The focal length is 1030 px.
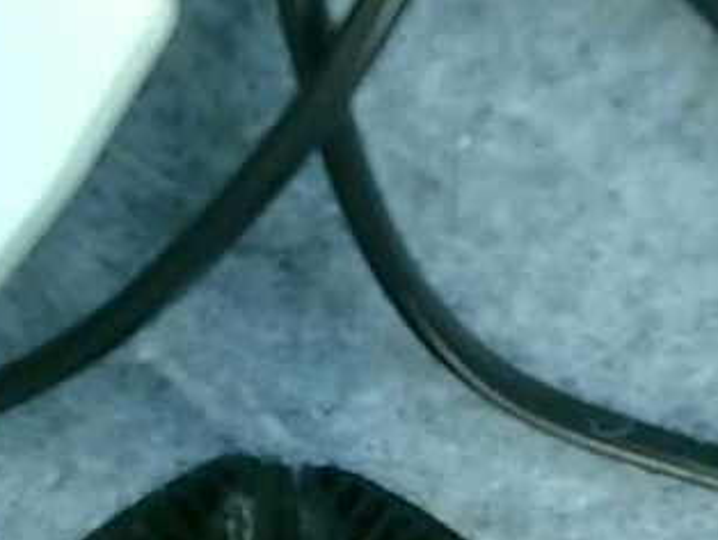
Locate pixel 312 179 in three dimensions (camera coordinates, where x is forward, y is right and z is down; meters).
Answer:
(0.122, -0.006, -0.011)

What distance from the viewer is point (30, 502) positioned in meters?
0.143

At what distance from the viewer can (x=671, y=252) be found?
0.124m

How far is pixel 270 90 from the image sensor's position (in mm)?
121

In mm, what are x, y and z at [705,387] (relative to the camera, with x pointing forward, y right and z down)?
(131, 44, 15)

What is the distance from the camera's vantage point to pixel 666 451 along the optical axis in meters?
0.132

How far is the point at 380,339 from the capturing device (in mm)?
131

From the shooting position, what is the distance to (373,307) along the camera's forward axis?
0.129 meters

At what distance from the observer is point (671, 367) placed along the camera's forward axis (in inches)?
5.14

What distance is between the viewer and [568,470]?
13.7 cm

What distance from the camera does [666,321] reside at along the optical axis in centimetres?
12.8
